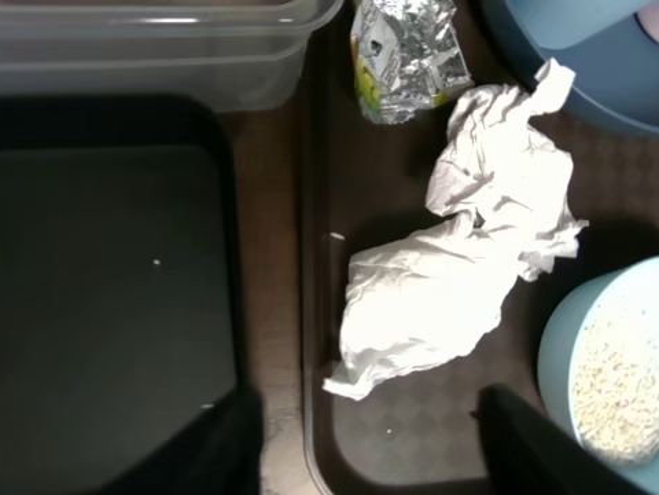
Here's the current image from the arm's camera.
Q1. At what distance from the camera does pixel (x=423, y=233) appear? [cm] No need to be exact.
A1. 21 cm

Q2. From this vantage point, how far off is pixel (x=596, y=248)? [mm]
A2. 241 mm

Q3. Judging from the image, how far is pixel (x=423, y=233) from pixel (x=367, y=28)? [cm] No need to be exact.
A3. 9 cm

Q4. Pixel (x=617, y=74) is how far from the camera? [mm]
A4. 244 mm

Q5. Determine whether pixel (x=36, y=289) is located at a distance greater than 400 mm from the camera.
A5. no

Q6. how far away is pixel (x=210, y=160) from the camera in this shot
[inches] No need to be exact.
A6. 9 in

